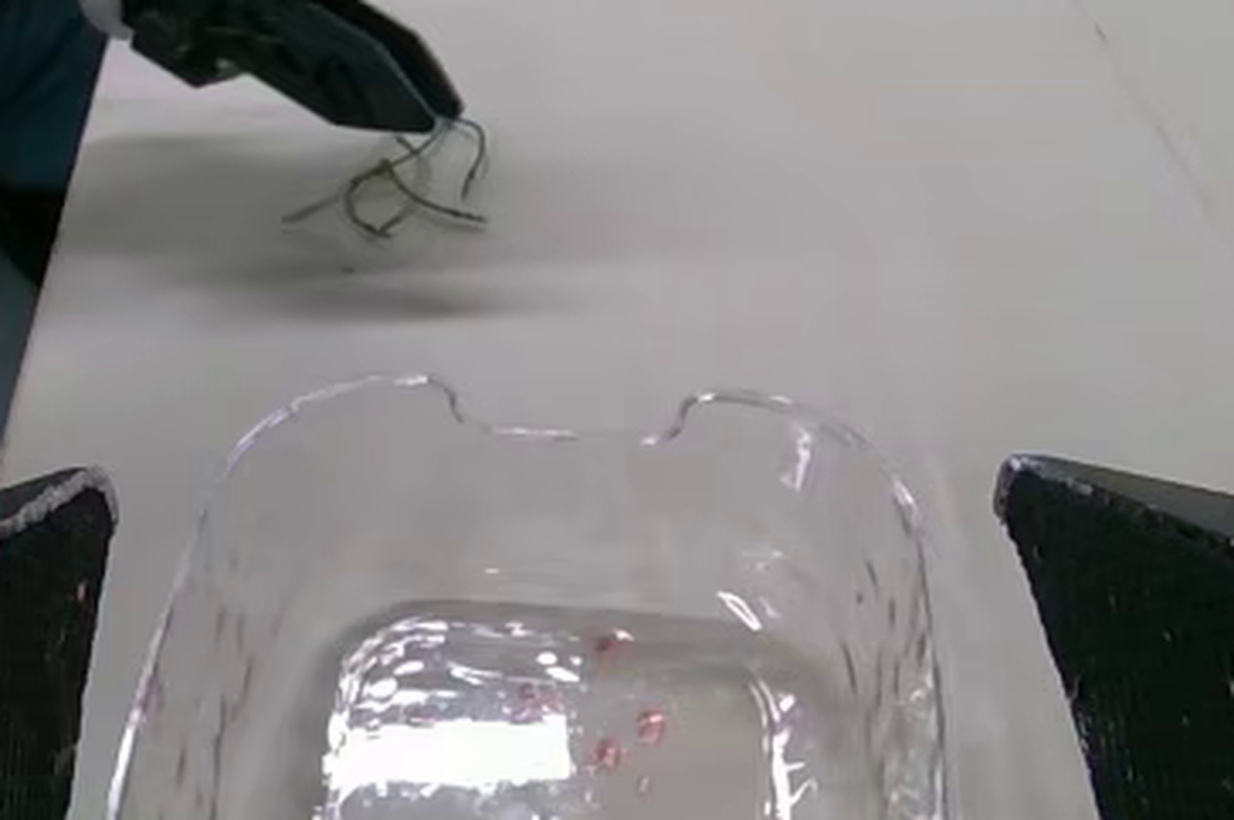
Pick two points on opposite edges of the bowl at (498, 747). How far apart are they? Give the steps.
Physical span: about 17.4 cm
Opposite edges: (128, 728), (944, 770)
Span in pixels = sqrt((944 - 128)^2 + (770 - 728)^2) = 817 px
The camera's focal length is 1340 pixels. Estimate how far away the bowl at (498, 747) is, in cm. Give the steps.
Depth = focal length * physical span / span in pixels = 1340 * 17.4 / 817 = 28.5 cm
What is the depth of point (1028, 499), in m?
0.099
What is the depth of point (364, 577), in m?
0.348
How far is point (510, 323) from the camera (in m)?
0.424
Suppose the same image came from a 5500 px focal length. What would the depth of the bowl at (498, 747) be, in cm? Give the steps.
Depth = focal length * physical span / span in pixels = 5500 * 17.4 / 817 = 117.1 cm
